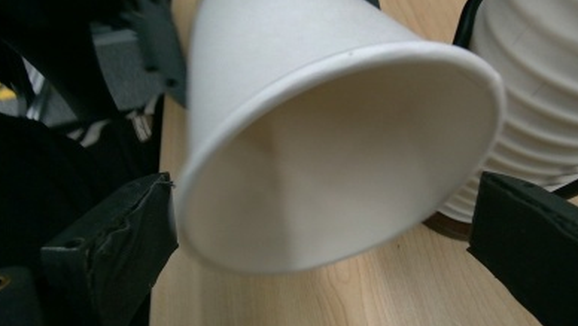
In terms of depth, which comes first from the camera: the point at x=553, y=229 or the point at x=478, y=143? the point at x=553, y=229
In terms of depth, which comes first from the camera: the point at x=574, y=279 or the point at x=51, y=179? the point at x=574, y=279
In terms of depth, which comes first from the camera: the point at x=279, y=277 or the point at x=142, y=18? the point at x=142, y=18
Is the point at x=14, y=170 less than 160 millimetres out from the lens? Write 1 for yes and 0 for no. 0
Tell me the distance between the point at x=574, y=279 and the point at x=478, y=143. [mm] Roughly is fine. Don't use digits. thirty-seven millimetres
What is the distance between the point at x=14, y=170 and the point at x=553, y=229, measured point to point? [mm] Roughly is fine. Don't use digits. three hundred thirty-three millimetres
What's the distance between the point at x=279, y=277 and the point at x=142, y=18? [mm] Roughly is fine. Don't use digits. one hundred seventy-two millimetres
